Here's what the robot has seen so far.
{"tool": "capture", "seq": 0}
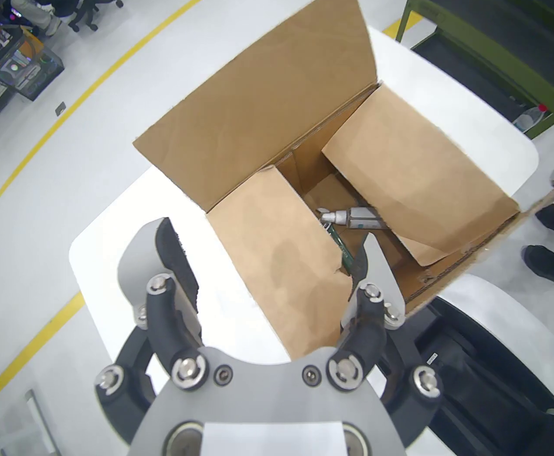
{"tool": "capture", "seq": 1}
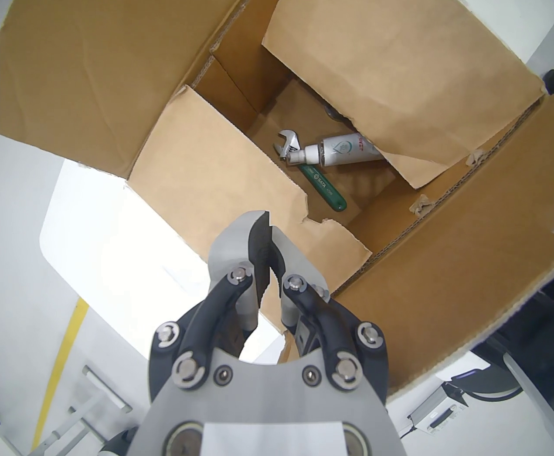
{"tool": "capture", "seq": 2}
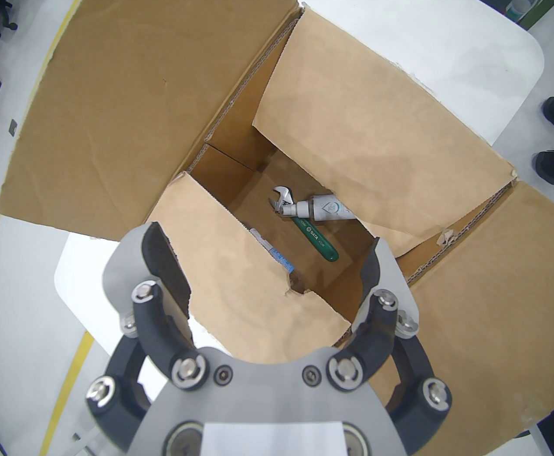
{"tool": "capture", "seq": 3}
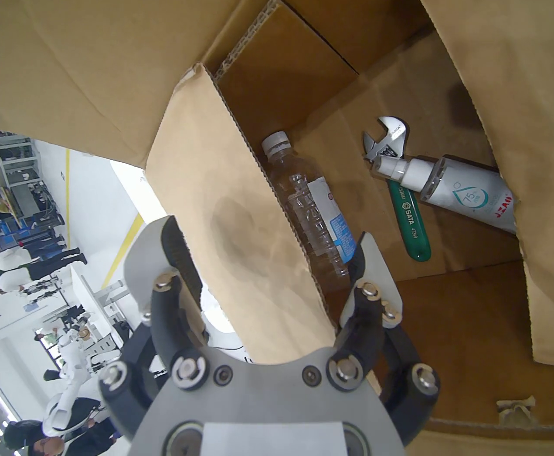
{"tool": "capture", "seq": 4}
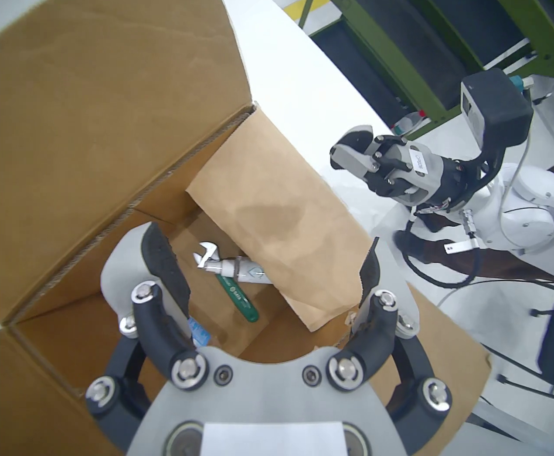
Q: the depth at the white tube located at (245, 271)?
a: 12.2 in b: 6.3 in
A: a
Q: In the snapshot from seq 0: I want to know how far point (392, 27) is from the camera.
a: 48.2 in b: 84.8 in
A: a
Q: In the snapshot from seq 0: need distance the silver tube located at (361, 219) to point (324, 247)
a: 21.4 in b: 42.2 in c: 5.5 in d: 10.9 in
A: c
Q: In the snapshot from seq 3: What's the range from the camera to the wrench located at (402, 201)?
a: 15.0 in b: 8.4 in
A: b
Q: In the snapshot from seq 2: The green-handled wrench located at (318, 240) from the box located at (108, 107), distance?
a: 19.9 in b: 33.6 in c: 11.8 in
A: c
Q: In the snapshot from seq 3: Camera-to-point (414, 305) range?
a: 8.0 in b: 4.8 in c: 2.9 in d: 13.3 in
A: a
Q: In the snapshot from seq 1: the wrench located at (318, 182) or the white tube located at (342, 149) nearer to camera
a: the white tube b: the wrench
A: a
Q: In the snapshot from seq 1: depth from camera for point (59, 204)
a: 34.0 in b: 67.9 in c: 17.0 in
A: c
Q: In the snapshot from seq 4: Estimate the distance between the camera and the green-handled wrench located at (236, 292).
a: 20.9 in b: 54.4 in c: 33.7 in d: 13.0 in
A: d
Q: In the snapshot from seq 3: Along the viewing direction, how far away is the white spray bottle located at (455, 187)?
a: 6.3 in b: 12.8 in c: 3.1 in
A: a
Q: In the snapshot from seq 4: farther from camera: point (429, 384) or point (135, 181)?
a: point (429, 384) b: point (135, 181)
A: b
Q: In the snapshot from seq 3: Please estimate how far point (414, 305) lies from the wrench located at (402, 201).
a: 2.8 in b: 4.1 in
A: b
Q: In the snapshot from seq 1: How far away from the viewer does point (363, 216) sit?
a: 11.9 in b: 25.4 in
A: a
